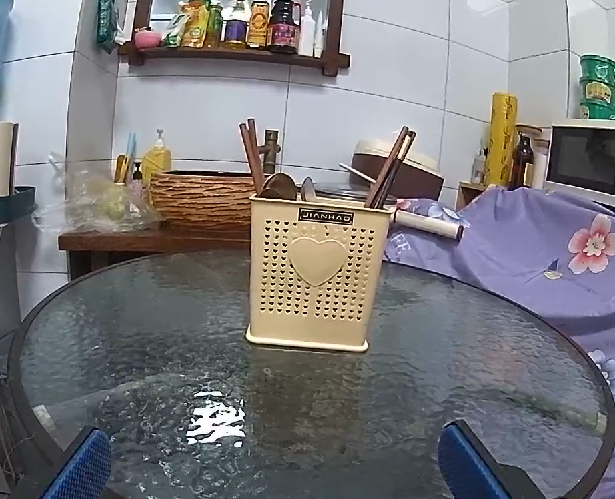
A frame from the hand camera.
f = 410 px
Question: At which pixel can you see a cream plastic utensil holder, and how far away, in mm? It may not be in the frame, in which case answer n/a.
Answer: <311, 274>, 413 mm

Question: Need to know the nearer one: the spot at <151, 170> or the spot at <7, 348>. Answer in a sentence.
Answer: That's the spot at <7, 348>.

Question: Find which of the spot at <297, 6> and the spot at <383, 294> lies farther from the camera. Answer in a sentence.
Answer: My answer is the spot at <297, 6>.

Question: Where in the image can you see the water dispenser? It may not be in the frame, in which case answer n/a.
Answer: n/a

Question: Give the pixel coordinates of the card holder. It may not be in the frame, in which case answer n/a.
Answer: n/a

